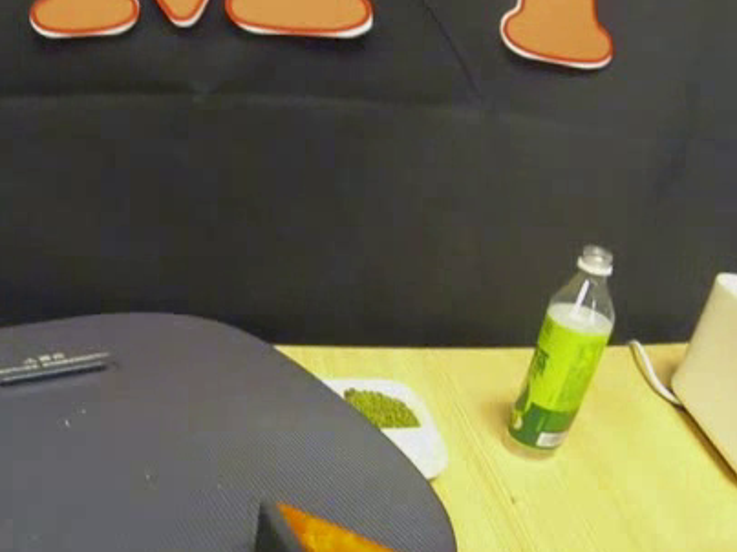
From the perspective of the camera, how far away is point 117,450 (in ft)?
0.57

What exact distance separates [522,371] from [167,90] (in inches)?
21.53

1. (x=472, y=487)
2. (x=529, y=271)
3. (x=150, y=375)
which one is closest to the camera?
(x=150, y=375)

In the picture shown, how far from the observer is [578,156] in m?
0.70

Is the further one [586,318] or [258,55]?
[258,55]

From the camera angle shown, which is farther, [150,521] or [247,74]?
[247,74]

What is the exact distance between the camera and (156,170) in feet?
2.01

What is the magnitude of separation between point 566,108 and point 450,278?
0.919 feet

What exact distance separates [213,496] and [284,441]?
0.04 metres

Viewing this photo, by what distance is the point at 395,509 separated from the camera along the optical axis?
6.86 inches

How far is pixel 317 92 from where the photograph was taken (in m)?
0.61

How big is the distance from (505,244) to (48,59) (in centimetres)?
59.3

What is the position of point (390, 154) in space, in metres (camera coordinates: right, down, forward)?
(0.032, -0.151, 0.656)

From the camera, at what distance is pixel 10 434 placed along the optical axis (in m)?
0.17

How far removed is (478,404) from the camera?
24.03 inches

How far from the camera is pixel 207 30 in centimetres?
55.5

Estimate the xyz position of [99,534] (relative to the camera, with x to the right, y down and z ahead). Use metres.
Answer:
(-0.069, 0.085, 0.139)

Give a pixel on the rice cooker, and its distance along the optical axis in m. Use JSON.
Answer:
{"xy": [110, 509], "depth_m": 0.150}
